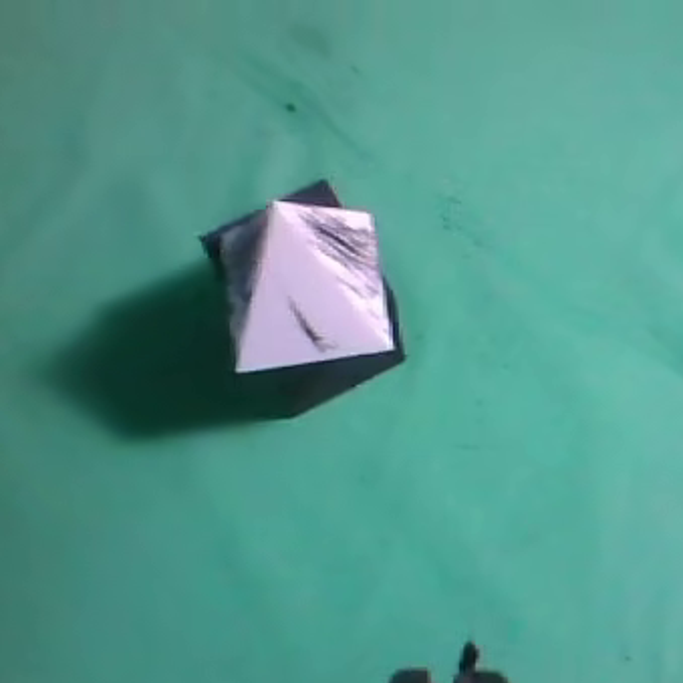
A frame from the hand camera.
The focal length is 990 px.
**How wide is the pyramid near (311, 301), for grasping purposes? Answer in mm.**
60 mm or so.

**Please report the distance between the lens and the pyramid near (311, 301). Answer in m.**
About 0.364 m from the camera.

